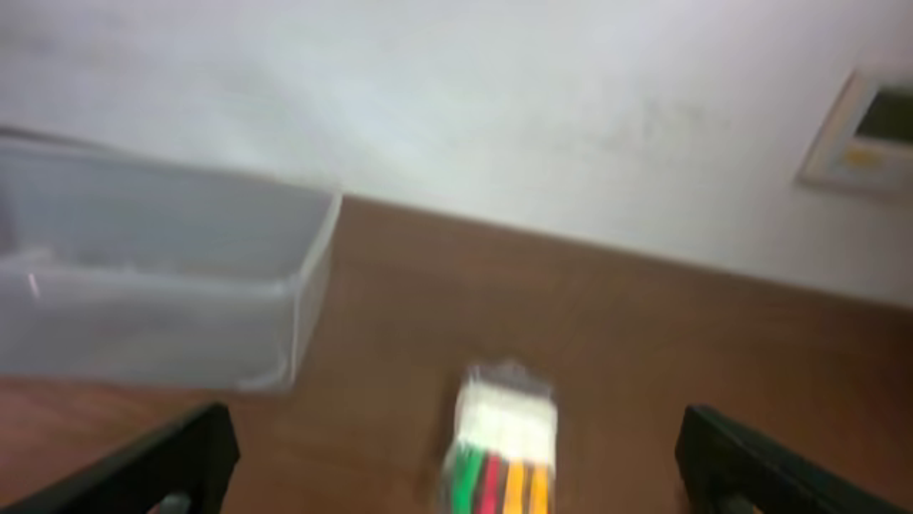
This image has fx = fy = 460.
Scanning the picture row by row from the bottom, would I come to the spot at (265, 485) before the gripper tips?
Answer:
Yes.
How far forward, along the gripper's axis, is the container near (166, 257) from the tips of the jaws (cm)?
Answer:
33.0 centimeters.
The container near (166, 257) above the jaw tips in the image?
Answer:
Yes.
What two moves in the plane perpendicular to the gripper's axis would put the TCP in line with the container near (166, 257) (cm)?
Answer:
28.0 centimeters left; 11.6 centimeters down.
